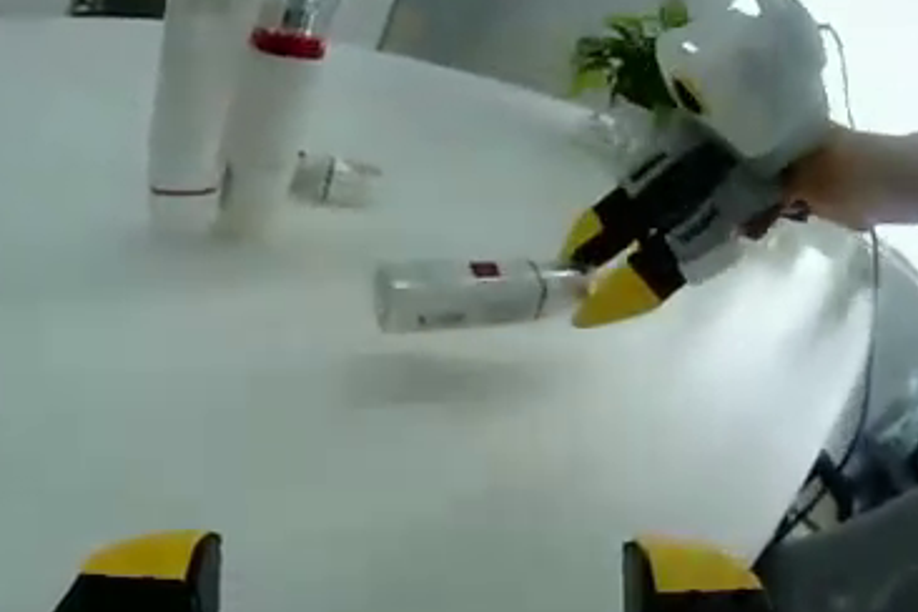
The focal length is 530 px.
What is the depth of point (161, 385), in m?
0.210
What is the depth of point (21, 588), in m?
0.115
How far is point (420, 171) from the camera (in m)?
0.532
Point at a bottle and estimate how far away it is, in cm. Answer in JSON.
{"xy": [420, 297], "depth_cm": 24.6}
